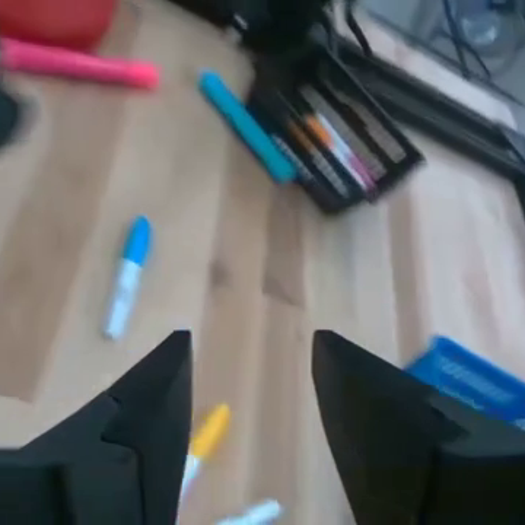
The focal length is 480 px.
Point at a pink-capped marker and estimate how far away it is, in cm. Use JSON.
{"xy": [25, 57], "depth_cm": 33.8}
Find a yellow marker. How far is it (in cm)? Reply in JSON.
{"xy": [210, 435], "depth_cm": 27.6}
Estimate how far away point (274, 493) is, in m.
0.286
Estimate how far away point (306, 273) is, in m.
0.379
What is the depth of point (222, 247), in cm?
35.5
